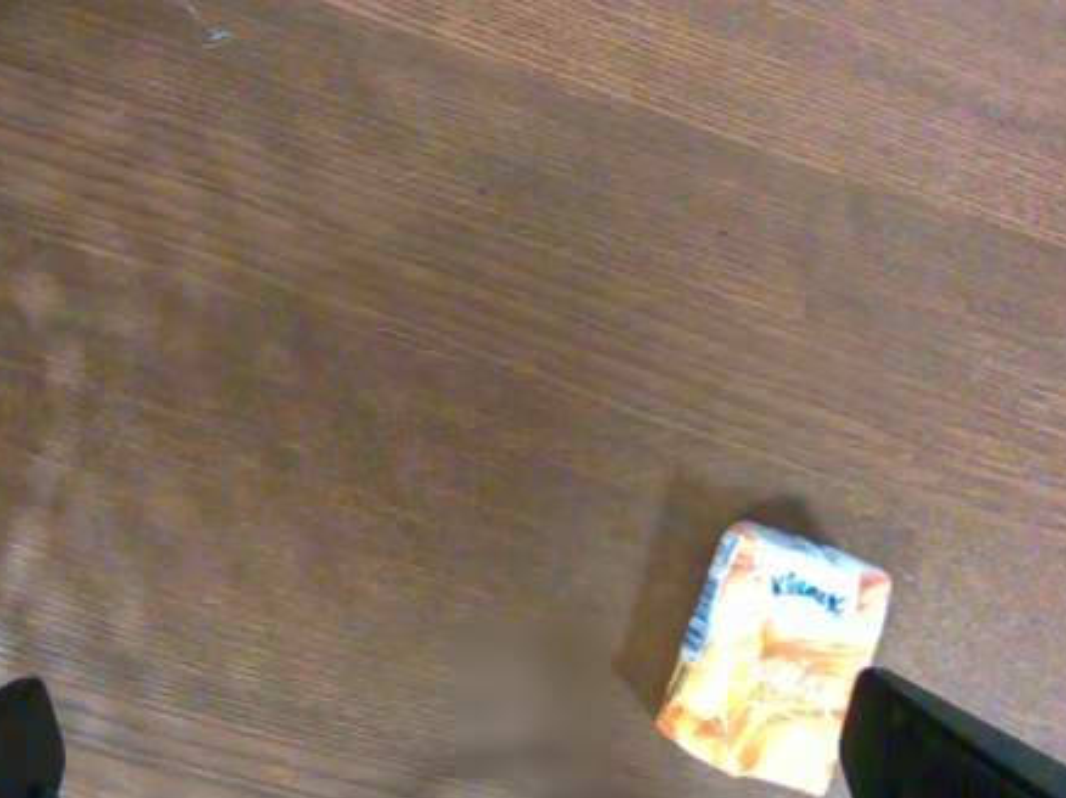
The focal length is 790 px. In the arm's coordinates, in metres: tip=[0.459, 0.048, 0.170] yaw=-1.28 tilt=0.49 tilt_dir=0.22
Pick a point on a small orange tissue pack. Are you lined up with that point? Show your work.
Small orange tissue pack: at (777, 658)
Going straight down, the gripper lands at: (432, 554)
Gap right in the picture ~ 0.109 m
Gap up in the picture ~ -0.029 m
Picture right, in the arm's axes = (cos(yaw), sin(yaw)) = (cos(-1.28), sin(-1.28)) = (0.287, -0.958)
Picture up, in the arm's axes = (-sin(yaw), cos(yaw)) = (0.958, 0.287)
Move = gap right * picture right + gap up * picture up = 0.109 * (0.287, -0.958) + (-0.029) * (0.958, 0.287) = (0.004, -0.113) m
New position = tip + move = (0.459, 0.048) + (0.004, -0.113) = (0.463, -0.065) m
Distance to move = sqrt(0.004**2 + (-0.113)**2) = 0.113 m
Lined up (within 0.02 m)? 0.113 >= 0.02, so no
